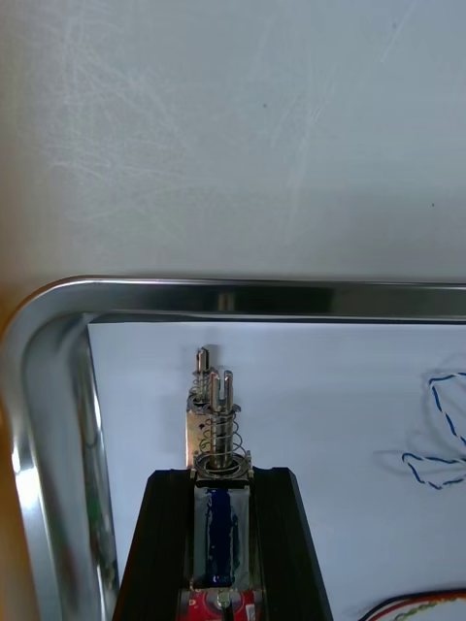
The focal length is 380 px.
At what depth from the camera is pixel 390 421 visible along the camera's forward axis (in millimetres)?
170

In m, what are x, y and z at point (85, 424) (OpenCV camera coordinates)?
(-0.061, 0.055, 0.168)

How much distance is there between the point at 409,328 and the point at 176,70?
13.4cm

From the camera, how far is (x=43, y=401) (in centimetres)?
14.5

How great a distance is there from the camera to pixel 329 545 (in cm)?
19.1

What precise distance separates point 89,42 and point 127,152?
0.124ft

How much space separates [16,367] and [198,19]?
13.6cm

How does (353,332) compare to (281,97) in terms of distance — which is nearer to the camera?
(281,97)

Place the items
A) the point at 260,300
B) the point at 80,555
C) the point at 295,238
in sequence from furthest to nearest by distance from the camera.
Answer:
the point at 80,555, the point at 295,238, the point at 260,300

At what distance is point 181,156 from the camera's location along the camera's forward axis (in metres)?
0.14

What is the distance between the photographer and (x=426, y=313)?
0.13m

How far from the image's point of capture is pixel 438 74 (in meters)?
0.13

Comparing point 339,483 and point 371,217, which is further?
point 339,483

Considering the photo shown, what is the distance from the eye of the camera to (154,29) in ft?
0.42

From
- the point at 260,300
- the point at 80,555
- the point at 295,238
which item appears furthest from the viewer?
the point at 80,555

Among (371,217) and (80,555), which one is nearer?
(371,217)

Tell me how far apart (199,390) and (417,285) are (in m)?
0.09

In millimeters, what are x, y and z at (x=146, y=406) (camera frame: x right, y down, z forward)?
(-34, 46, 169)

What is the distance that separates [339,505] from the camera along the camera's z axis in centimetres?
18.3

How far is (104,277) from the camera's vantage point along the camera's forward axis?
126mm

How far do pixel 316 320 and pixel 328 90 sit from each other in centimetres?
8.5

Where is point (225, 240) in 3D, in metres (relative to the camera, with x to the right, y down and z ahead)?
(0.001, -0.024, 0.149)

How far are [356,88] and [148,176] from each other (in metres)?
0.08
